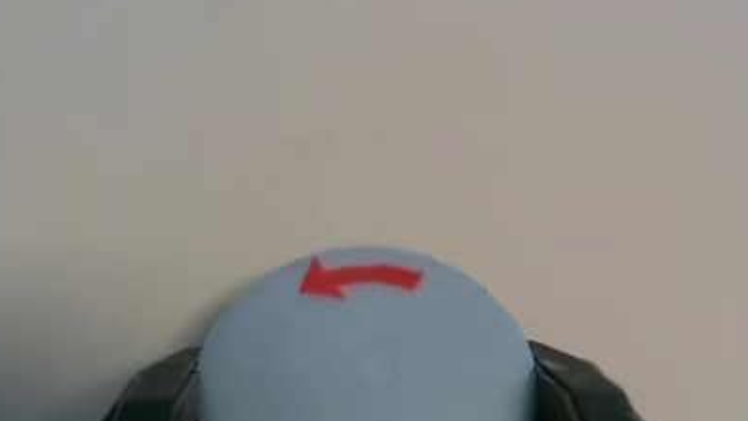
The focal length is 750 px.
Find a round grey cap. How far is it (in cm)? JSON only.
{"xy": [366, 395], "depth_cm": 10.9}
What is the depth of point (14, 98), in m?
0.167
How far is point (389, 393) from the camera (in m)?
0.110
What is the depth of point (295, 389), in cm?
11.1
